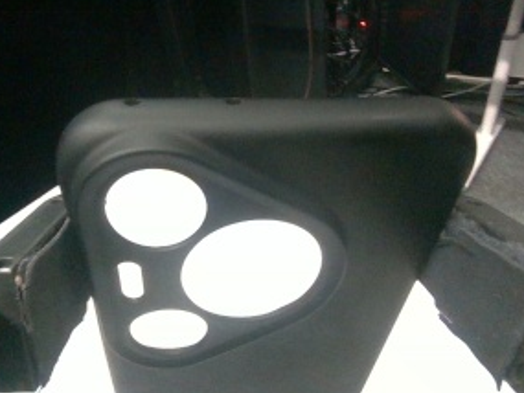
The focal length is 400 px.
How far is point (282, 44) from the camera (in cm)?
141.7
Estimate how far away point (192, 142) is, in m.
0.07
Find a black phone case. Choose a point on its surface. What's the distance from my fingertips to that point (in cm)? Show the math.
Where the fingertips would meet: pixel (247, 218), depth ≈ 11.2 cm
Black phone case: pixel (260, 272), depth ≈ 8.0 cm
Forward = object depth − fingertip depth = 8.0 − 11.2 = -3.2 cm
Right of the fingertips ≈ 0.0 cm
Down from the fingertips ≈ 0.9 cm
Straight-line distance = √(forward² + right² + down²) = √((-3.2)² + 0.0² + 0.9²) = 3.3 cm
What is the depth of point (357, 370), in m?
0.10
